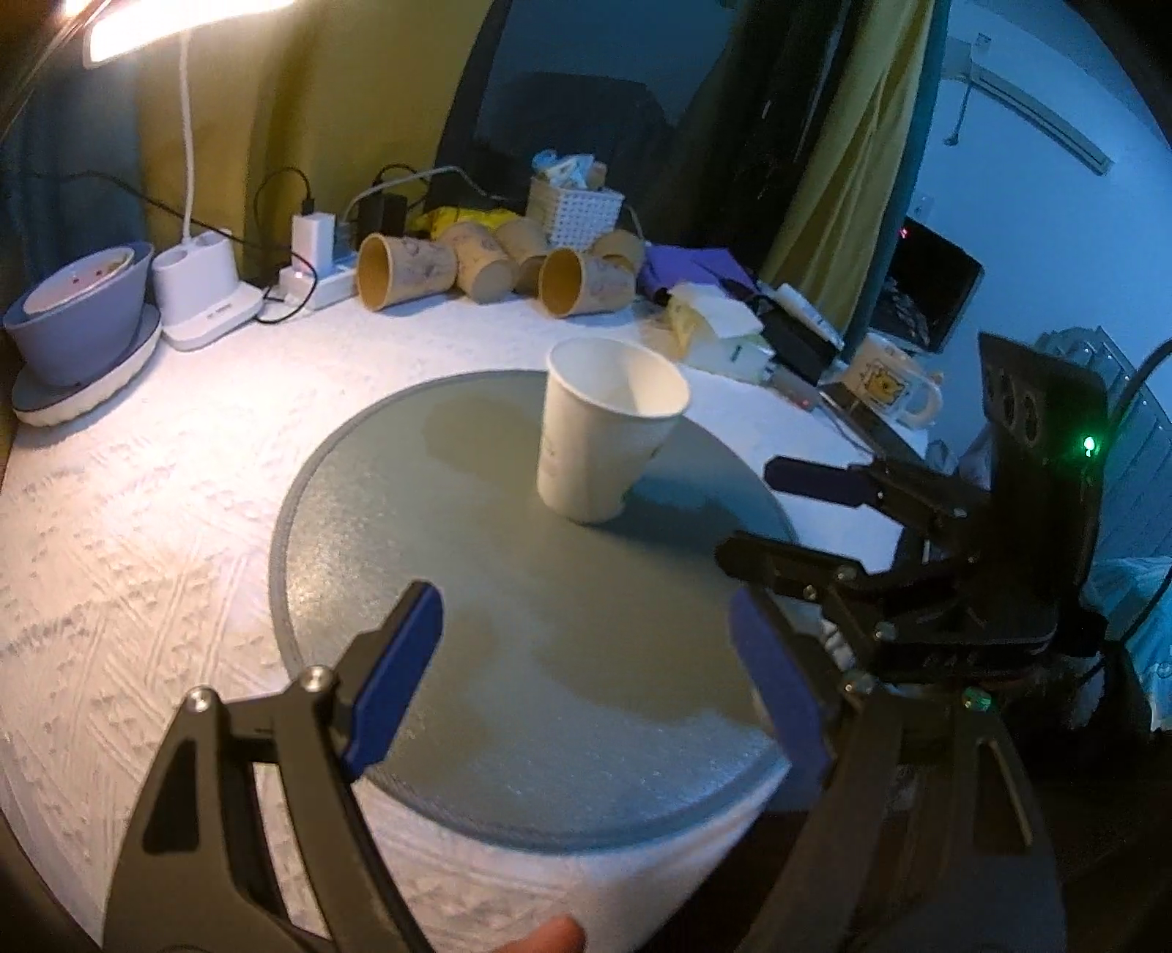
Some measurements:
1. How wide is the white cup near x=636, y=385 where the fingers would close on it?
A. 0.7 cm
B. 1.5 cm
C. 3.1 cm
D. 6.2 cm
D
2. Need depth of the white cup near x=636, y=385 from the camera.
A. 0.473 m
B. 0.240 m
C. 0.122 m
B
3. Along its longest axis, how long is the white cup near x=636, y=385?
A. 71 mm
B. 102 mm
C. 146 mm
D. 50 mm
B
